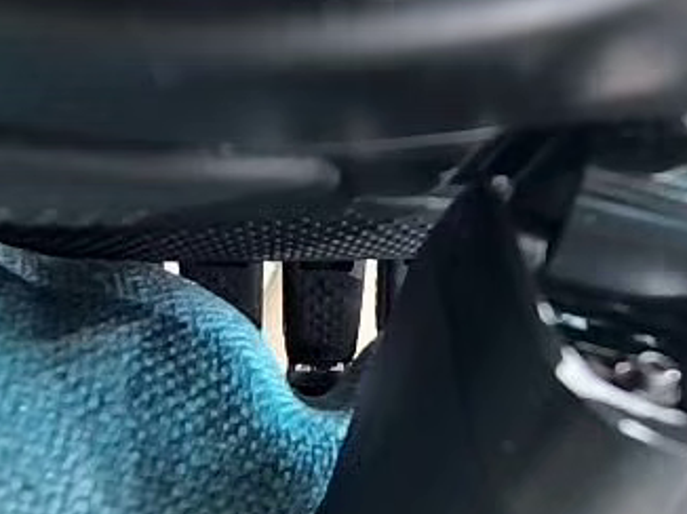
For this image, determine the depth of the point at (462, 70). Use inches. Just the number.
Answer:
2
How far off is the point at (340, 159) from the point at (576, 5) in inches? Just the number.
Answer:
1
Based on this photo, what's the distance between the point at (620, 285) and the point at (462, 70) in inches? Just the number.
Answer:
1
What's the z-distance of the point at (331, 119) from the camera in inches? Just the number.
Answer:
2
The point at (576, 5) — depth in inches? Just the number.
Answer:
2
